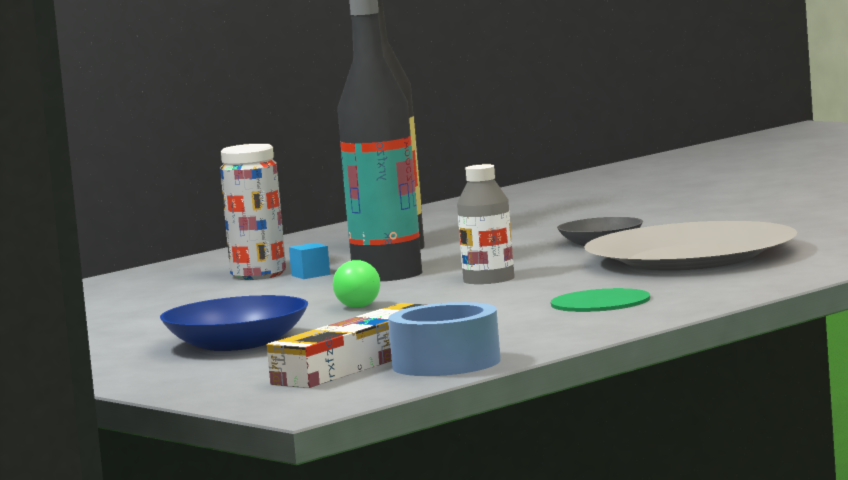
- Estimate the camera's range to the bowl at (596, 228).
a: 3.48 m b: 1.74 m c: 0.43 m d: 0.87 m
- a
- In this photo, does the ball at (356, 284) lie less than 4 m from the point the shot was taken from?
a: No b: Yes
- b
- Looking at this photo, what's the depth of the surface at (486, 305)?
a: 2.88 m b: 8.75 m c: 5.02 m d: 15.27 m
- a
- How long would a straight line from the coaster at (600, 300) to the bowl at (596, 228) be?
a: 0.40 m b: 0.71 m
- a
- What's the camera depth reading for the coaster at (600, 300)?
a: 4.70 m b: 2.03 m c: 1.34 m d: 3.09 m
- d
